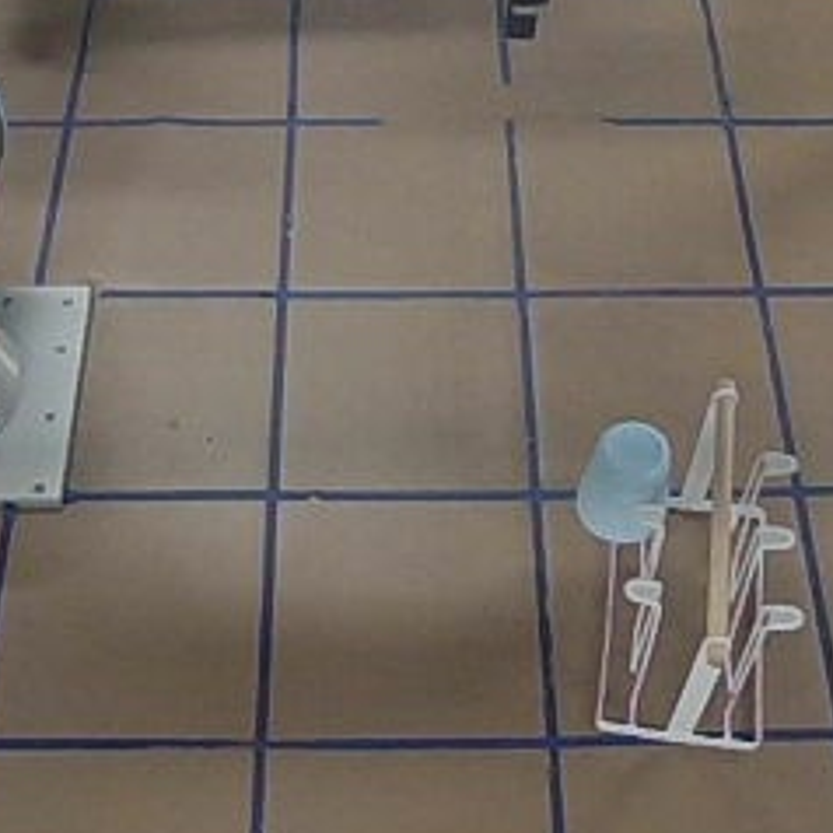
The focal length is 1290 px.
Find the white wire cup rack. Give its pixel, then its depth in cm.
(684, 600), 111.6 cm
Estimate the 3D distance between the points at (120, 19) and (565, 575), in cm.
87.9
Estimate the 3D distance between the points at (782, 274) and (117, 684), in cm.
77.0
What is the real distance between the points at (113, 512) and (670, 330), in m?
0.57
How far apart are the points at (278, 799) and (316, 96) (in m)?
0.82
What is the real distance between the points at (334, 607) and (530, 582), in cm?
17.3
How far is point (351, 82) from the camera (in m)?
1.45
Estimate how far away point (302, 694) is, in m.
1.08
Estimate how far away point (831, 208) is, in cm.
135.3
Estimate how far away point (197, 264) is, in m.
1.32
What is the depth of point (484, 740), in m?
1.06
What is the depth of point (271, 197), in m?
1.36
